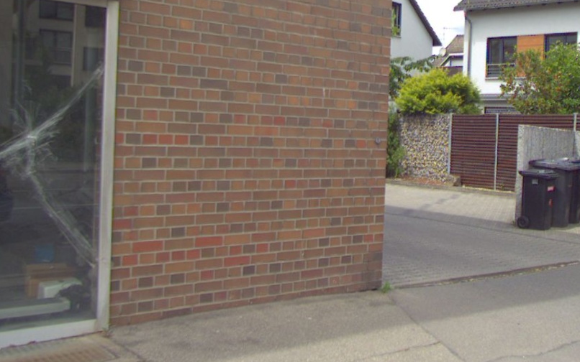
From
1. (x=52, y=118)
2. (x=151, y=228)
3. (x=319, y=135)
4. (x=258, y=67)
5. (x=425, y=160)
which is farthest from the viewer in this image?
(x=425, y=160)

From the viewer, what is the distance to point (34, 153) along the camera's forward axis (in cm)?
466

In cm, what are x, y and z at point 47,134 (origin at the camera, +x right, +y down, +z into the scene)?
(-157, -29, 474)

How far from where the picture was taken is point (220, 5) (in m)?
5.42

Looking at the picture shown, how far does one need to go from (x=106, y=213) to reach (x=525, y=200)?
8.19 metres

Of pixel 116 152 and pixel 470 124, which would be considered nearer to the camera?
pixel 116 152

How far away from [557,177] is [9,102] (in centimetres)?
1074

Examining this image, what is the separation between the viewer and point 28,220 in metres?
9.80

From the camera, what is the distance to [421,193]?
53.3 ft

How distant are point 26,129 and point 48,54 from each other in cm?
49

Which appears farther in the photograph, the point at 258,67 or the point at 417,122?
the point at 417,122

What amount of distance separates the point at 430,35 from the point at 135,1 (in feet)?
117

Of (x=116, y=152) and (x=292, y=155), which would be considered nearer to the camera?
(x=116, y=152)

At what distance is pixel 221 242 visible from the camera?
5579 mm

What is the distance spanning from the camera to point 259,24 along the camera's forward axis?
5.64m

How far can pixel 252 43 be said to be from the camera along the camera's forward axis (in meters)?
5.59

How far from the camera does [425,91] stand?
19.3 m

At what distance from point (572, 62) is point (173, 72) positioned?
1846cm

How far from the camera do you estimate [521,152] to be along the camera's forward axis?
11.4 meters

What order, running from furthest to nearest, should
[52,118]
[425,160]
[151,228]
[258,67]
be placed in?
[425,160]
[258,67]
[151,228]
[52,118]

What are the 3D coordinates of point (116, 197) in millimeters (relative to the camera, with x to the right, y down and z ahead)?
(-1204, 101, 5070)

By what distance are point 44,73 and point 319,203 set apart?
2.46 meters

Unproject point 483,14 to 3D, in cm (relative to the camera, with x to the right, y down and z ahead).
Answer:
(822, -686, 2963)
